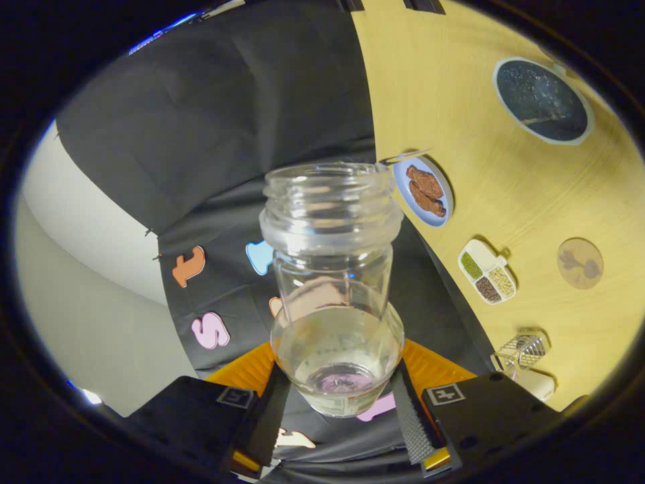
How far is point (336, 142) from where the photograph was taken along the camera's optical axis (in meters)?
0.960

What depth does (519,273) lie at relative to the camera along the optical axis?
9.89 inches

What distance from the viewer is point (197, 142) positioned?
810 mm

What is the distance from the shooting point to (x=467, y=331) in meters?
0.556

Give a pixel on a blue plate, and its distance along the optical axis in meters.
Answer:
(424, 191), 0.437 meters

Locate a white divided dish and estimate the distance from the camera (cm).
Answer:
(486, 271), 33.6 cm

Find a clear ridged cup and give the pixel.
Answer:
(521, 351)

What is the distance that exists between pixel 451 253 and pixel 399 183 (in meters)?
0.243

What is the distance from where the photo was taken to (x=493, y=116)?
0.530 feet

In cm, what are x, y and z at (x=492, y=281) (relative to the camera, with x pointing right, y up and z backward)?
(32.6, -8.6, -32.6)

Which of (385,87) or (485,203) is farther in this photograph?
(385,87)

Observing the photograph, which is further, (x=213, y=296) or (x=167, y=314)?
(x=167, y=314)

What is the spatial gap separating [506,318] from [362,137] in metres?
1.023

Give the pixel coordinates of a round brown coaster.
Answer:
[579,263]

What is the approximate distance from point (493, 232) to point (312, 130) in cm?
87.0

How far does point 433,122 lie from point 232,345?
106.8 cm

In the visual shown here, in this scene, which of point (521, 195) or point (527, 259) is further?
point (527, 259)

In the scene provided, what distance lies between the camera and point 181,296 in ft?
3.230

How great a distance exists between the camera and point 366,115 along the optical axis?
84.7 cm

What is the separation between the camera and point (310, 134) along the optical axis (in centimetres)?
88.8

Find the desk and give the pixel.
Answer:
(512, 201)

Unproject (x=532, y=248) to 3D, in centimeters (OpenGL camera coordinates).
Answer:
(29.7, -0.6, -20.7)
